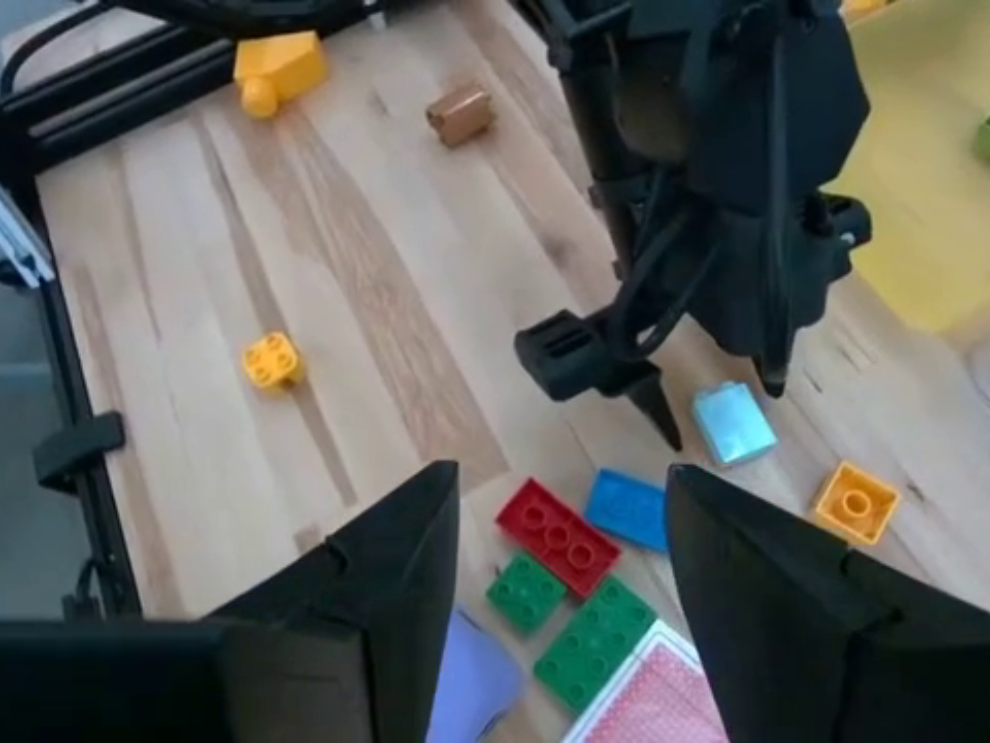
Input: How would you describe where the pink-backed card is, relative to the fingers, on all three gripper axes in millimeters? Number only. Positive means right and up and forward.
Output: (63, -210, 150)
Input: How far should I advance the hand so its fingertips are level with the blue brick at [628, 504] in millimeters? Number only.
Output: 224
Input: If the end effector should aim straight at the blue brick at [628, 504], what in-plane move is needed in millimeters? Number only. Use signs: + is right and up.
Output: (58, -141)
